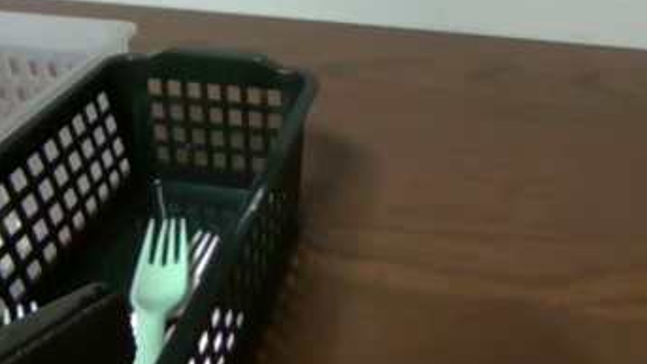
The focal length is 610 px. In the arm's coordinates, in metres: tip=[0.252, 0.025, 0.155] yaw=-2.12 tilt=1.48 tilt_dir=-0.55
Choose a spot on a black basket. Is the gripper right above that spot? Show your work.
Black basket: at (174, 129)
Where the gripper would land: below the image
Offset right in the image ≈ -0.147 m
Offset up in the image ≈ 0.251 m
Image right, in the arm's axes = (cos(yaw), sin(yaw)) = (cos(-2.12), sin(-2.12)) = (-0.522, -0.853)
Image up, in the arm's axes = (-sin(yaw), cos(yaw)) = (0.853, -0.522)
Move = offset right × image right + offset up × image up = -0.147 × (-0.522, -0.853) + 0.251 × (0.853, -0.522) = (0.291, -0.006) m
New position = tip + move = (0.252, 0.025) + (0.291, -0.006) = (0.543, 0.019) m
Distance to move = √(0.291² + (-0.006)²) = 0.291 m
Lined up (within 0.02 m)? 0.291 ≥ 0.02, so no
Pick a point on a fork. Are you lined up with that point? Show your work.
Fork: at (161, 278)
Where the gripper would land: below the image
Offset right in the image ≈ -0.128 m
Offset up in the image ≈ 0.160 m
Image right, in the arm's axes = (cos(yaw), sin(yaw)) = (cos(-2.12), sin(-2.12)) = (-0.522, -0.853)
Image up, in the arm's axes = (-sin(yaw), cos(yaw)) = (0.853, -0.522)
Move = offset right × image right + offset up × image up = -0.128 × (-0.522, -0.853) + 0.160 × (0.853, -0.522) = (0.203, 0.026) m
New position = tip + move = (0.252, 0.025) + (0.203, 0.026) = (0.455, 0.051) m
Distance to move = √(0.203² + 0.026²) = 0.205 m
Lined up (within 0.02 m)? 0.205 ≥ 0.02, so no
